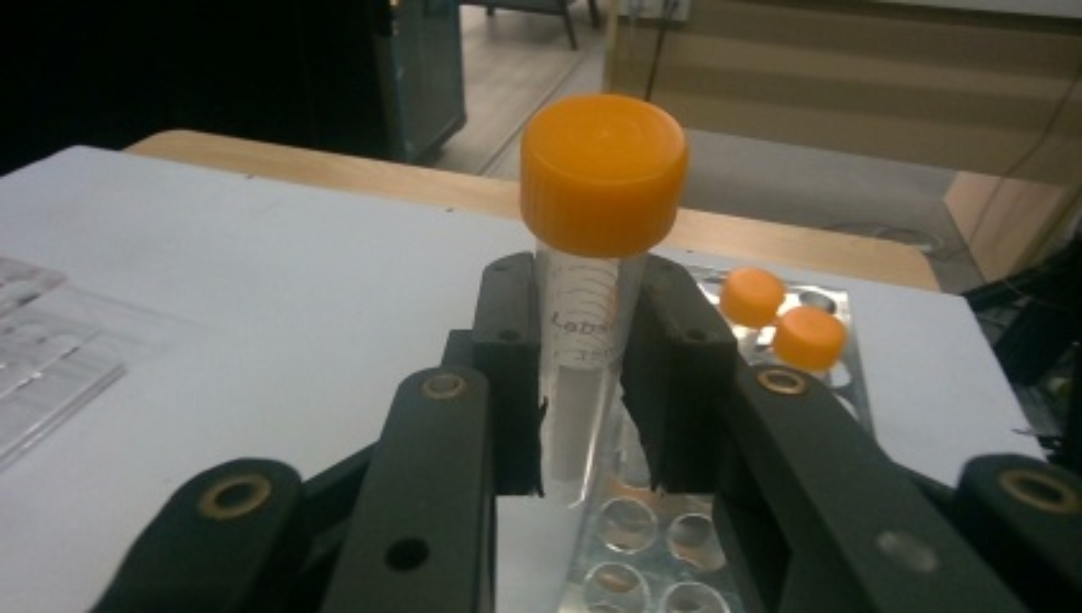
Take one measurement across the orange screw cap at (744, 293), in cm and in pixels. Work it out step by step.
Real span ≈ 1.9 cm
Opposite edges: (723, 283), (776, 310)
Span in pixels = √((776 − 723)² + (310 − 283)²) = 59 px
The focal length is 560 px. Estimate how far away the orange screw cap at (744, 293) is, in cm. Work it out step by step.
Depth = focal length × real span ÷ span in pixels = 560 × 1.9 ÷ 59 = 18.0 cm
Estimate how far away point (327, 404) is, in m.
0.310
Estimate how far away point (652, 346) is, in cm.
8.4
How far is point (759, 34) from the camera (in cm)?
129.4
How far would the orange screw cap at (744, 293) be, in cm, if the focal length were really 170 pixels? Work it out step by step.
Depth = focal length × real span ÷ span in pixels = 170 × 1.9 ÷ 59 = 5.5 cm
